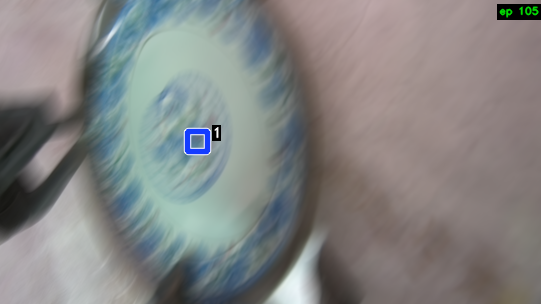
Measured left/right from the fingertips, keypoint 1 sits 2.4 cm to the left.
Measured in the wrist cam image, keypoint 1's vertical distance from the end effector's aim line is 2.7 cm up.
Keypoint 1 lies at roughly 12.2 cm from the camera.
